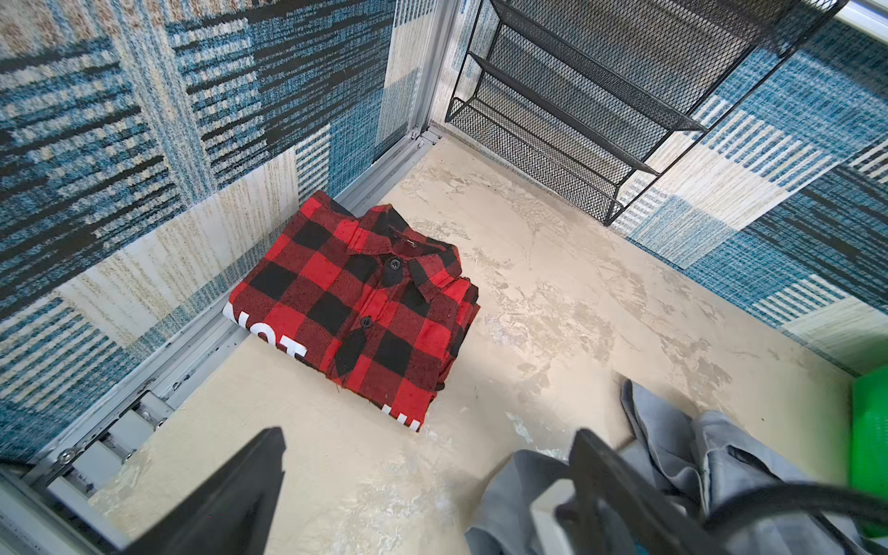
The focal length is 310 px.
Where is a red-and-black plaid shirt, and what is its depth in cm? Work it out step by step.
Pixel: (356, 293)
Opposite edges: (276, 242), (457, 351)
Size in the image = √((457 - 276)² + (351 - 242)²) = 211 px
True size ≈ 25.7 cm
Depth = focal length × true size / size in the image = 310 × 25.7 / 211 = 37.8 cm
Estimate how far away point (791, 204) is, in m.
0.511
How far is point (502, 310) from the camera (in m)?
0.462
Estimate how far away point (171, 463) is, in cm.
27.7
